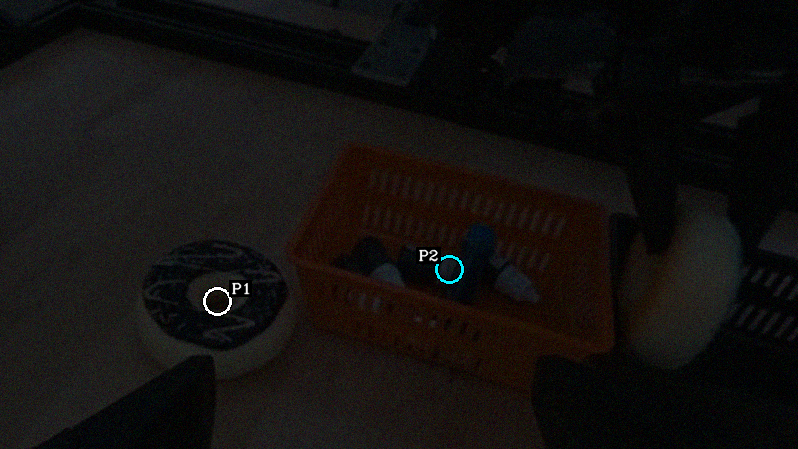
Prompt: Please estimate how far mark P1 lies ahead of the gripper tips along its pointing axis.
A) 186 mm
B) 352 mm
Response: A

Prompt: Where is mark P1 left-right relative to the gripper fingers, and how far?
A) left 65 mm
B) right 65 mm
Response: A

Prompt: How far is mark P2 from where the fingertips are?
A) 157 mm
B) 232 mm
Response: B

